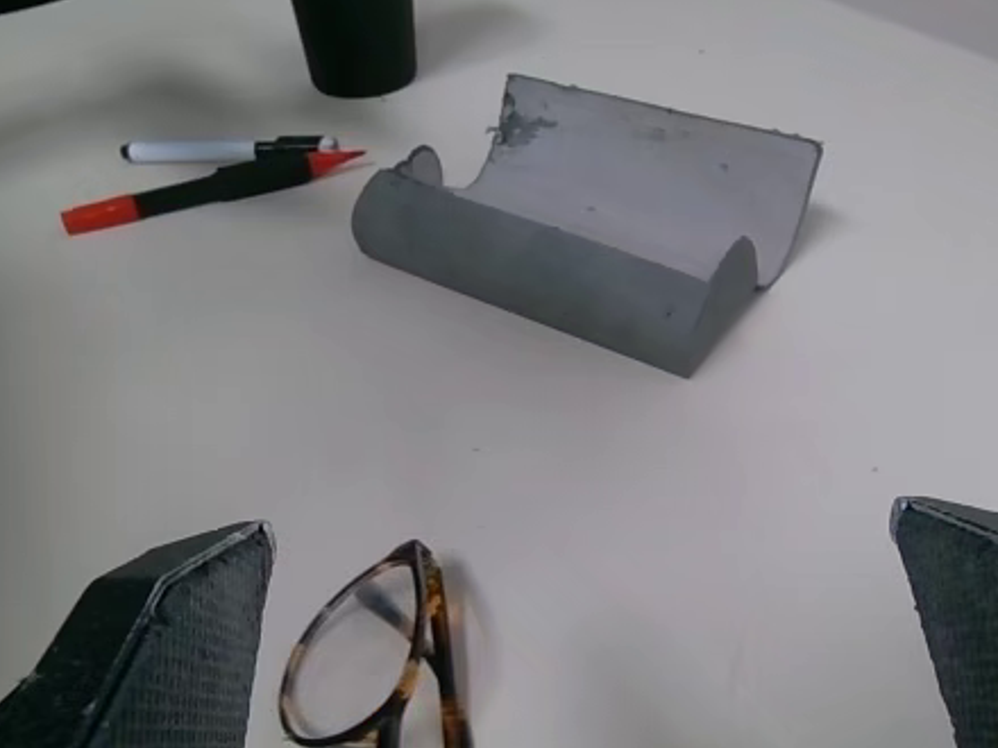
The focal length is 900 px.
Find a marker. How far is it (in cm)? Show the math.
Location: (293, 166)
Edges: (64, 228), (362, 149)
Size in the image = √((362 - 64)² + (228 - 149)²) = 308 px
Real size ≈ 14.1 cm
Depth = focal length · real size / size in the image = 900 · 14.1 / 308 = 41.2 cm
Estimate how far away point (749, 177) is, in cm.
35.4
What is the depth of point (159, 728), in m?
0.070
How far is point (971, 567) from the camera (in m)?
0.086
